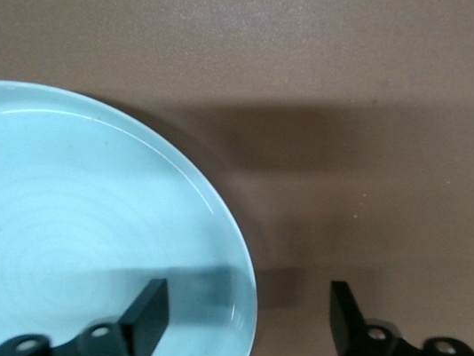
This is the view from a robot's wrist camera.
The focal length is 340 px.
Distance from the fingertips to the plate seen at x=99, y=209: 3.2 inches.
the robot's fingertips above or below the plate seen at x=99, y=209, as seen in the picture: Below.
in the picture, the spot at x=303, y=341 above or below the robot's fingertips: Below.
